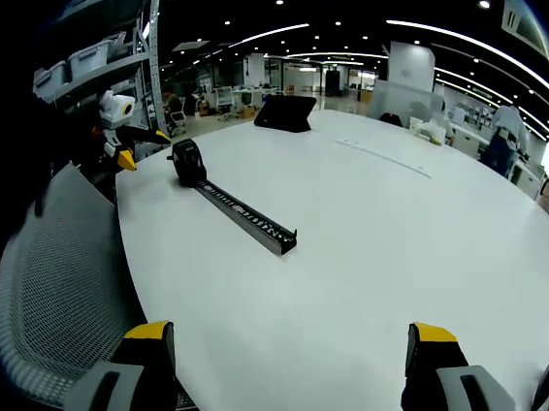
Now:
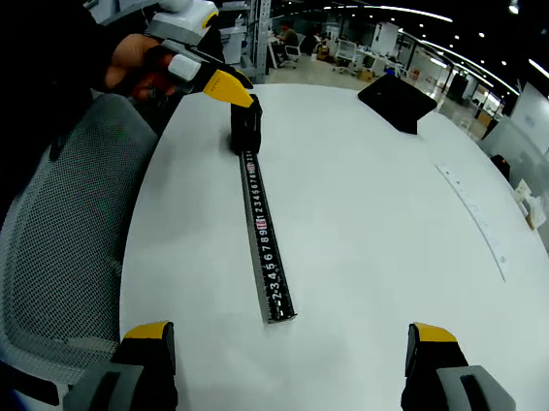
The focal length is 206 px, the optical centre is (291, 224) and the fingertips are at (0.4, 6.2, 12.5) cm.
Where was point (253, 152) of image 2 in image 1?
[203, 180]
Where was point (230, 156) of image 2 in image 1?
[186, 190]
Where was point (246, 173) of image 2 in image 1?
[207, 192]
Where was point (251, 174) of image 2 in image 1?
[211, 190]
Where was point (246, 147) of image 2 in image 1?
[196, 180]
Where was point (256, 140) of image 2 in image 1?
[202, 172]
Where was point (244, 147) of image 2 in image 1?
[195, 179]
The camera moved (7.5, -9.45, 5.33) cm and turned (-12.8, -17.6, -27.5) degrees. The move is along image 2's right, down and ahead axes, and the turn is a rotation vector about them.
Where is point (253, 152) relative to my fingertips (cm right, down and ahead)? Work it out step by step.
In image 1: (203, 180)
Lens distortion: too large to triangulate
Depth by eye ≈ 30.0 cm
Right of the camera ≈ -5.8 cm
Down from the camera ≈ -11.1 cm
Offset = (right, down, depth) - fingertips = (-5.8, -11.1, 30.0) - (0.4, 6.2, 12.5) = (-6.2, -17.3, 17.5) cm
Between the fingers? no
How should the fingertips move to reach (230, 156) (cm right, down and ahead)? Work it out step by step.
In image 1: (186, 190)
Lens distortion: too large to triangulate
Depth by eye ≈ 30.2 cm
Right of the camera ≈ -9.6 cm
Down from the camera ≈ -10.7 cm
Offset = (right, down, depth) - fingertips = (-9.6, -10.7, 30.2) - (0.4, 6.2, 12.5) = (-10.0, -16.9, 17.7) cm
Between the fingers? no
